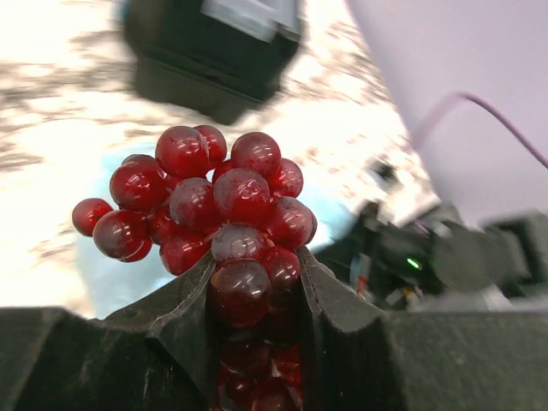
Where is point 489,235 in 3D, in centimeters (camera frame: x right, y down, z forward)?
(18.1, 2.2, 28.2)

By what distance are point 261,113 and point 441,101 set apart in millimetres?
439

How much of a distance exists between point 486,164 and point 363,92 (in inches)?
12.54

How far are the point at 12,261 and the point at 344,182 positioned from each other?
535mm

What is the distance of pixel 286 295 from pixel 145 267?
377 millimetres

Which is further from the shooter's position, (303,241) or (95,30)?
(95,30)

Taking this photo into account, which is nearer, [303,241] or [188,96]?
[303,241]

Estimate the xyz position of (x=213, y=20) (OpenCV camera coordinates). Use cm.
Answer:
(-6.7, -20.1, 35.4)

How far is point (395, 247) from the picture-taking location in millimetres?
371

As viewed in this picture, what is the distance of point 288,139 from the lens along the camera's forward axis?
0.621 metres

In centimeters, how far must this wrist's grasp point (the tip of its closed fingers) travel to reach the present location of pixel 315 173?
50.1

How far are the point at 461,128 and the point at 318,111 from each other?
0.336 metres

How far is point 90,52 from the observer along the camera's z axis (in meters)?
0.473

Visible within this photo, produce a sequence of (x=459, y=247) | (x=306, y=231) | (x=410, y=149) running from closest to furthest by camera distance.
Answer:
(x=306, y=231)
(x=459, y=247)
(x=410, y=149)

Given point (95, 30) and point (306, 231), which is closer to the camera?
point (306, 231)

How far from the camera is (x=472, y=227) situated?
80.8cm

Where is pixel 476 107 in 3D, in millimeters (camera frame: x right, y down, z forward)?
(429, -219, 711)

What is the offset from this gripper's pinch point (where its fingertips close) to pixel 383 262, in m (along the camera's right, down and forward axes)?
(0.128, 0.041, 0.231)

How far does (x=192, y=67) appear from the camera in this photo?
0.410 m

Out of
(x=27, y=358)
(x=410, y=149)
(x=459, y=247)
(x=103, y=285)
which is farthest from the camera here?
(x=410, y=149)

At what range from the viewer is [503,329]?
0.034 m

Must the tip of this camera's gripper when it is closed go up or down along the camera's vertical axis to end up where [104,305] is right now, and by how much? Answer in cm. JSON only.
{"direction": "down", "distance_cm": 9.5}

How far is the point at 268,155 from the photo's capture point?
13.5 cm

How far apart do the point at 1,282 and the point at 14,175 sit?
12.3 cm

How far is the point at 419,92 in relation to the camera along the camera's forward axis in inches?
31.22

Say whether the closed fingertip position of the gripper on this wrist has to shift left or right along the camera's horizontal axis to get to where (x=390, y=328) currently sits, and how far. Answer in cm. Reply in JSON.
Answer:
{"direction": "right", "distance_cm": 1.8}

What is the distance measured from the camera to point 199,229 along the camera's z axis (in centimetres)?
13.6
